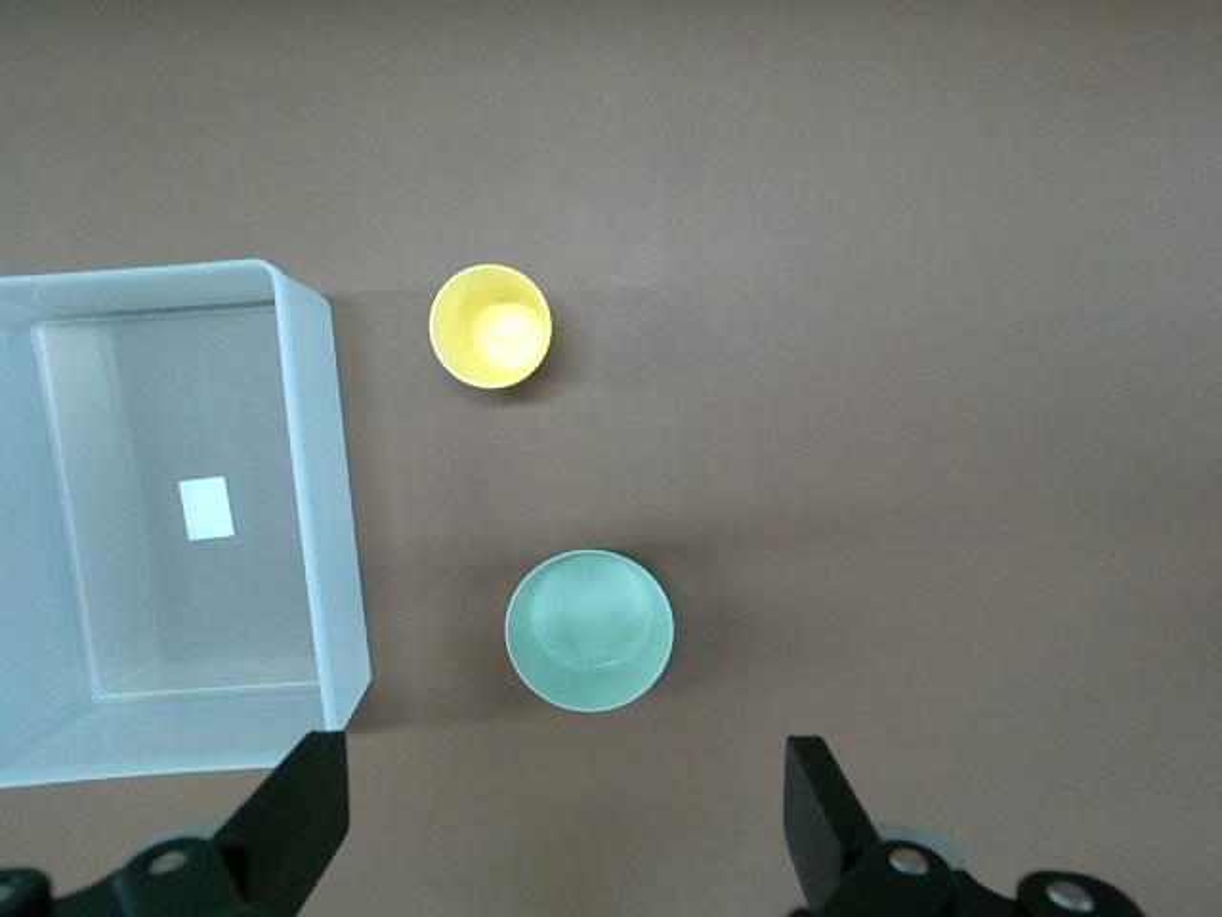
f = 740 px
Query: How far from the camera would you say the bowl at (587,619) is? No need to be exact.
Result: 22 inches.
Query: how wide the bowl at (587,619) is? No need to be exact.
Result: 5 inches.
